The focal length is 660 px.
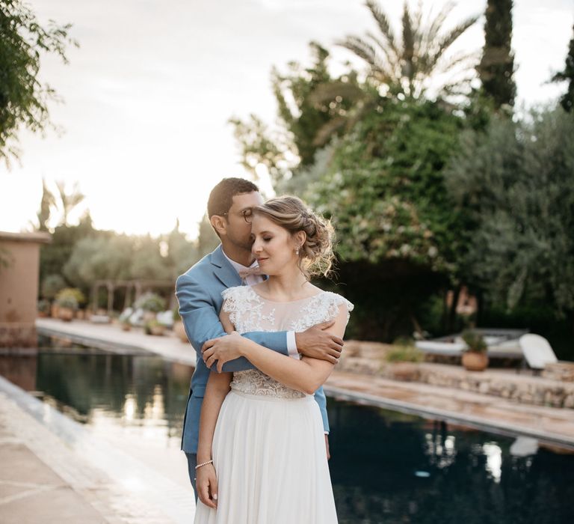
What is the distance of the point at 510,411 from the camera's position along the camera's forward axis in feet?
32.1

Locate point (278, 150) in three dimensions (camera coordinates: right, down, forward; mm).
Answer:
(-402, -5193, 31094)

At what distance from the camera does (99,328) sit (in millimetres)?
28719

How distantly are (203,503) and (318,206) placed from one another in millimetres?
13070

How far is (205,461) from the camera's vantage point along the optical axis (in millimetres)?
2275

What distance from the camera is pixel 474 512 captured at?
5.51m

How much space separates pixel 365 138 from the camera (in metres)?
15.8

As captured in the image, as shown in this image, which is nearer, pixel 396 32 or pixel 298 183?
pixel 396 32

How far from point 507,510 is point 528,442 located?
8.50 ft

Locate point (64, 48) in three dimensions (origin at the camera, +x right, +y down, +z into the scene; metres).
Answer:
(-1.76, -1.69, 5.26)

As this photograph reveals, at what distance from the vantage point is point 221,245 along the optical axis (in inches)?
102

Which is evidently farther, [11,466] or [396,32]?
[396,32]

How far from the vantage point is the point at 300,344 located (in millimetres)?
2141

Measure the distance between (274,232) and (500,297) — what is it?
1175 centimetres

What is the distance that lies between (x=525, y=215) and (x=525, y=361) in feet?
9.89

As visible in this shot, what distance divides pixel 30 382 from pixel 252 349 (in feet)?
36.6

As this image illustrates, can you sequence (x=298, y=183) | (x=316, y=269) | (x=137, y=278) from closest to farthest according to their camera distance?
(x=316, y=269) < (x=298, y=183) < (x=137, y=278)

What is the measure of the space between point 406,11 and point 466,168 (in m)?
5.16

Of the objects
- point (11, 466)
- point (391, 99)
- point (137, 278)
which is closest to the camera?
point (11, 466)

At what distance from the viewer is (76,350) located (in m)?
18.5

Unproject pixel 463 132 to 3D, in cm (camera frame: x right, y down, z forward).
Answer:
(375, -275, 1409)

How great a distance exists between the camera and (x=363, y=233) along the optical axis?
556 inches

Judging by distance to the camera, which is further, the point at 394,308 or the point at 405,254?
the point at 394,308
